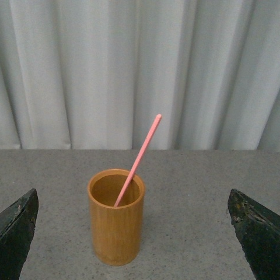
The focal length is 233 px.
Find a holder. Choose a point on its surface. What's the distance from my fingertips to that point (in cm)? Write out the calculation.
Where the fingertips would meet: pixel (127, 195), depth ≈ 10.0 cm
Holder: pixel (116, 217), depth ≈ 30.0 cm
Forward = object depth − fingertip depth = 30.0 − 10.0 = 20.0 cm
Right of the fingertips ≈ 0.1 cm
Down from the fingertips ≈ 7.4 cm
Total distance = √(forward² + right² + down²) = √(20.0² + 0.1² + 7.4²) = 21.3 cm
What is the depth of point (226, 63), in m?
0.523
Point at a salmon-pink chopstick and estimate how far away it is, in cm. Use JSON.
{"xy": [138, 160], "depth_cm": 33.6}
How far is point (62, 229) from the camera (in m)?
0.416
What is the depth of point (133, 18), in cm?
48.4
